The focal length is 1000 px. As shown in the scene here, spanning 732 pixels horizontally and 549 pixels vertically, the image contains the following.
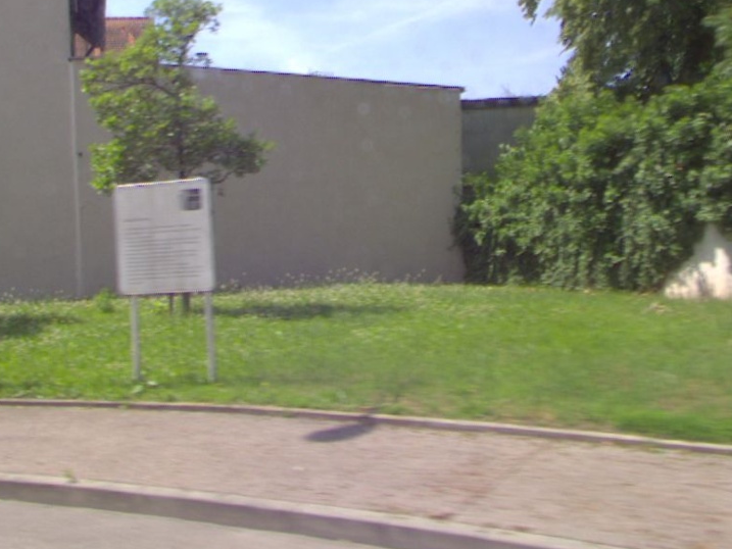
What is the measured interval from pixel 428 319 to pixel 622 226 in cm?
565

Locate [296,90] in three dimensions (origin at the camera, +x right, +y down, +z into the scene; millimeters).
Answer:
(-1381, -3482, 19537)

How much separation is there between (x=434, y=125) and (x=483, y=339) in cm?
1175

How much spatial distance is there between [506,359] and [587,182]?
27.9 ft

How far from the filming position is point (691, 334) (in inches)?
357

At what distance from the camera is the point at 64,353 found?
32.5 ft

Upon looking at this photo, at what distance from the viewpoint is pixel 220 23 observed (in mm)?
13475

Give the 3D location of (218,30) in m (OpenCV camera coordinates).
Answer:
(-2.03, -3.23, 13.55)

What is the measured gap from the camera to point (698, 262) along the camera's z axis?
49.3 ft

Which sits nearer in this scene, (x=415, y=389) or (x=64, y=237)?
(x=415, y=389)

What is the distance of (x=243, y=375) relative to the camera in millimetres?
8438

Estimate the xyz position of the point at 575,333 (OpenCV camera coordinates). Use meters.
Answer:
(2.05, 0.55, 10.17)

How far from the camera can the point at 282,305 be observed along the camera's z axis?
14.1 metres

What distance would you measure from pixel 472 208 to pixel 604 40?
8.59m

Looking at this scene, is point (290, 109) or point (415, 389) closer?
point (415, 389)

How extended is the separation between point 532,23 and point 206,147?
15384mm

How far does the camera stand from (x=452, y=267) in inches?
833

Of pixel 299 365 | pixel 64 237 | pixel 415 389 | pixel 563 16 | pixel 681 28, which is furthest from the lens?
pixel 681 28

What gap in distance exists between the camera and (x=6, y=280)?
1791 centimetres

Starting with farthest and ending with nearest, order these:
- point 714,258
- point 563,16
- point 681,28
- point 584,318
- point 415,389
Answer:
point 681,28, point 563,16, point 714,258, point 584,318, point 415,389

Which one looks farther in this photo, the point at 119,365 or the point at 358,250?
the point at 358,250

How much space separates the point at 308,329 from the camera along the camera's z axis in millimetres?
10426

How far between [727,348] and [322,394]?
3.33 metres
